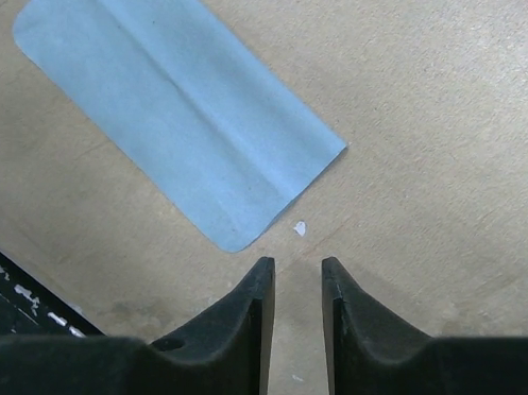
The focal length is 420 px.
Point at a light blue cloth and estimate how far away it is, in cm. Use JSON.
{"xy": [232, 147], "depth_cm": 17.4}
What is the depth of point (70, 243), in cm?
18.8
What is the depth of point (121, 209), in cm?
18.3
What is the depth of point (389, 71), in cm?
16.3
